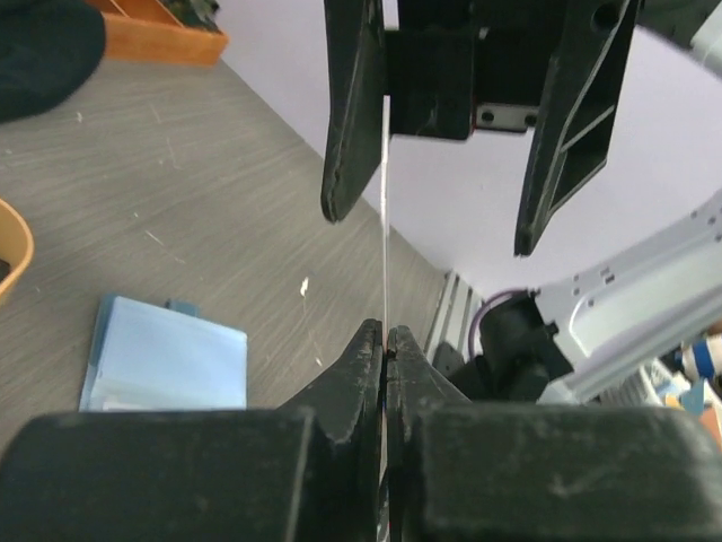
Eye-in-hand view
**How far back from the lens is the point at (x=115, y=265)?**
Around 14.1 inches.

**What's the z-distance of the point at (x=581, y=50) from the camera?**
Around 6.2 inches.

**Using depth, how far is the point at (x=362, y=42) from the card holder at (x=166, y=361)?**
Around 9.2 inches.

